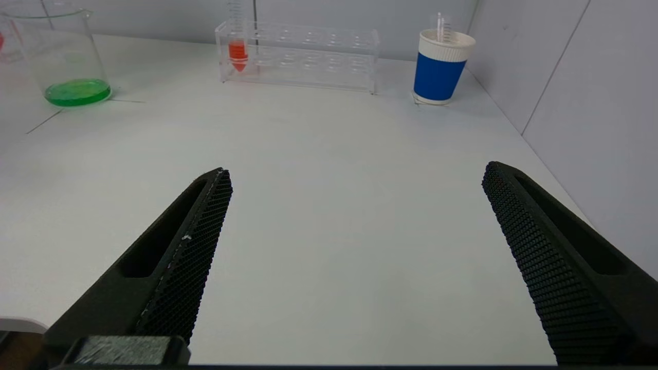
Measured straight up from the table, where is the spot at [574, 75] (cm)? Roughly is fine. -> 10cm
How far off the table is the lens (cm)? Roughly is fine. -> 21cm
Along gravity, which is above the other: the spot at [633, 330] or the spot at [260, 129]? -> The spot at [633, 330]
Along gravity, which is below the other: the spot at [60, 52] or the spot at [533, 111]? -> The spot at [533, 111]
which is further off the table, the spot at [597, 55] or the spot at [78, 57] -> The spot at [597, 55]
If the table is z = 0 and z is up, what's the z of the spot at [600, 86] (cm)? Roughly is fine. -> 10cm
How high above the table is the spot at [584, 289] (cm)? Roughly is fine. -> 15cm
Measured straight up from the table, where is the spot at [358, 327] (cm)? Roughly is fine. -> 0cm
